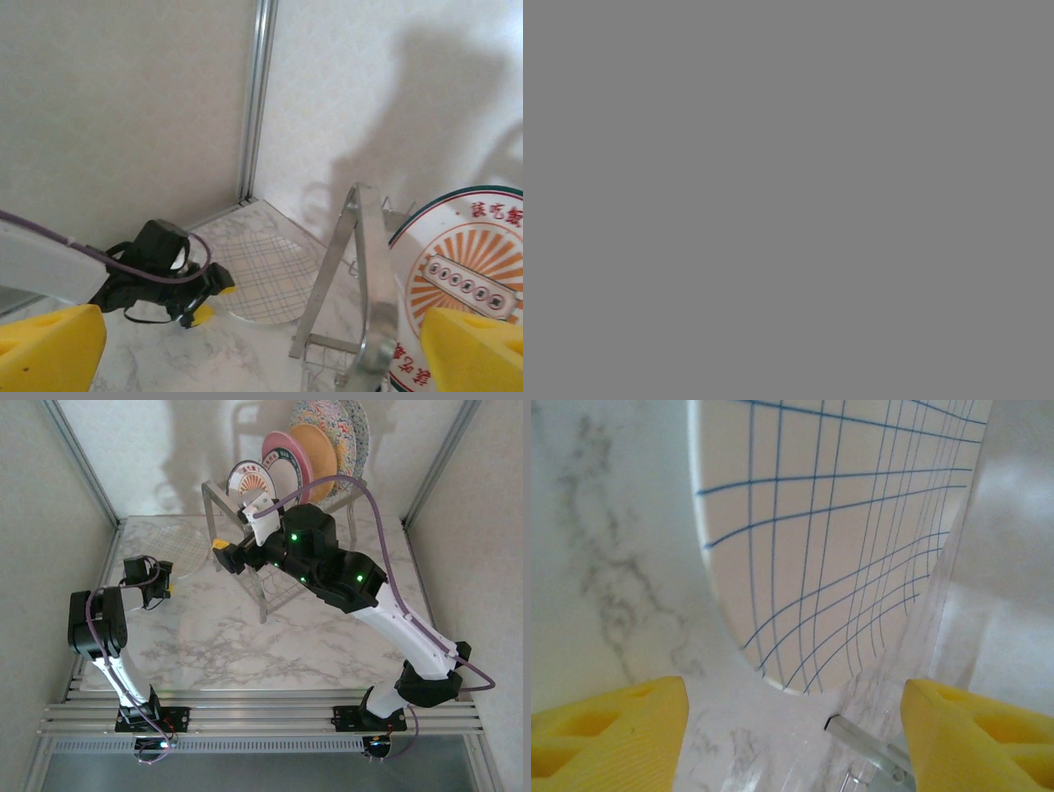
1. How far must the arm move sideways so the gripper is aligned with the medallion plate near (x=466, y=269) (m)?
Right by 0.164 metres.
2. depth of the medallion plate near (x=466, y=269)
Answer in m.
0.258 metres.
